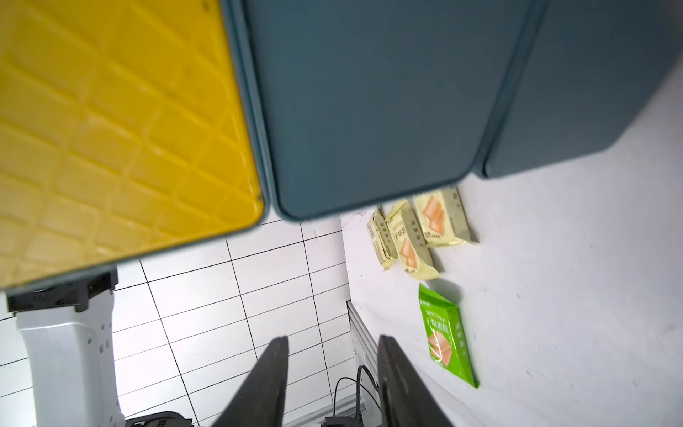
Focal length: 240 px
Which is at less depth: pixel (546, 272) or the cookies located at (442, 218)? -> pixel (546, 272)
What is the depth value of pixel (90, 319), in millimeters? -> 227 millimeters
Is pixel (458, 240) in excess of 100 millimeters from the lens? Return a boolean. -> true
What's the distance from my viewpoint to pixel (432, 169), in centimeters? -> 8.2 centimeters
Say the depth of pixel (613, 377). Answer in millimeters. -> 125 millimeters
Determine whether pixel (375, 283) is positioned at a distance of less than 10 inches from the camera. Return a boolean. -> false
